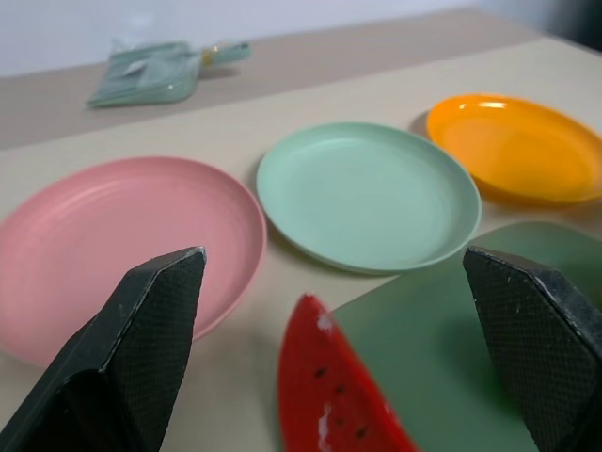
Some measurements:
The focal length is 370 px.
- So how far away from us is point column 60, row 290 in this picture?
A. 0.145 m
B. 0.248 m
C. 0.725 m
D. 0.424 m
- B
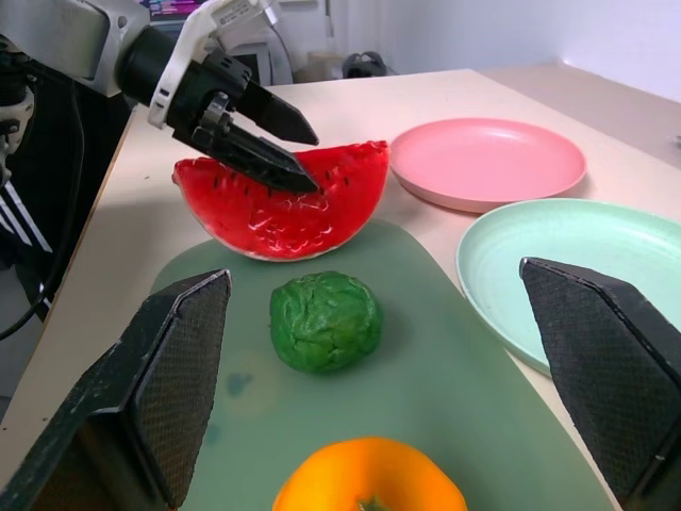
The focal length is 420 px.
- So how far away from us is point column 29, row 426 in this picture?
A. 0.215 m
B. 0.075 m
C. 0.044 m
D. 0.127 m
- A
